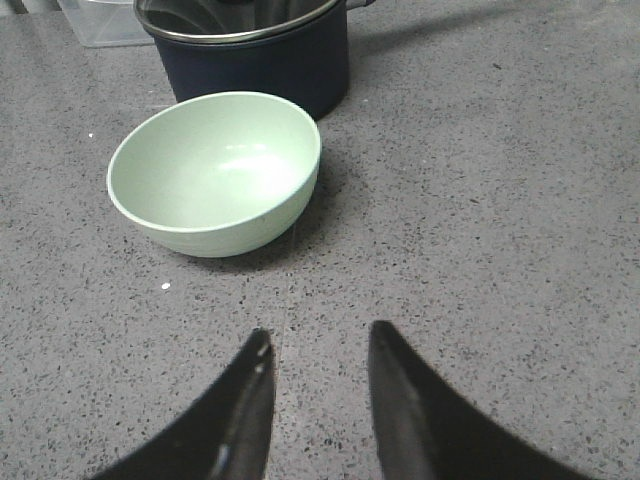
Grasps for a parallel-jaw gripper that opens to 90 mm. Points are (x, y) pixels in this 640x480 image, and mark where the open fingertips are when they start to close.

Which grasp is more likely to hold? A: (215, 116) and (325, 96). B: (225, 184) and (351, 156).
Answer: B

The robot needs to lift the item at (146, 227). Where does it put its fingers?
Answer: [[263, 204], [355, 211]]

